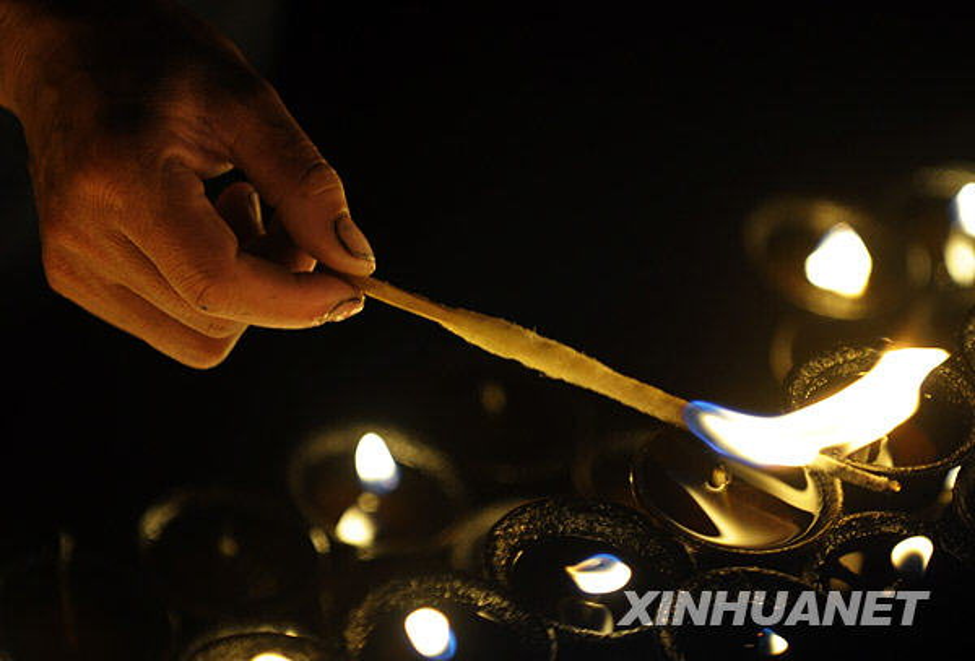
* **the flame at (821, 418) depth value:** 519 millimetres
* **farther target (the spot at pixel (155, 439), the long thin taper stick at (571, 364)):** The spot at pixel (155, 439)
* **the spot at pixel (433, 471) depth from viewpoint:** 578 millimetres
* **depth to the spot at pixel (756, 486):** 534 millimetres
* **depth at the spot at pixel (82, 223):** 535 millimetres
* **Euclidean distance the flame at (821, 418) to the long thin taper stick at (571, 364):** 84 millimetres
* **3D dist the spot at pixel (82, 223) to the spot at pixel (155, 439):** 102 millimetres
